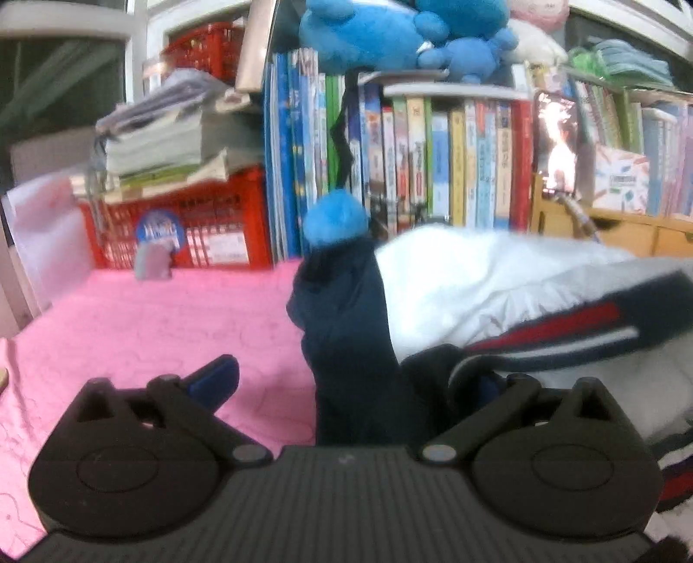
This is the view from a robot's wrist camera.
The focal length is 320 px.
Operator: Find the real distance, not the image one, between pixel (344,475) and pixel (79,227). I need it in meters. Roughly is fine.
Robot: 0.60
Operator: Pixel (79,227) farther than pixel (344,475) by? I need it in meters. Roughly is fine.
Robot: 0.36
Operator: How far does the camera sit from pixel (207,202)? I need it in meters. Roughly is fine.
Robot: 0.40
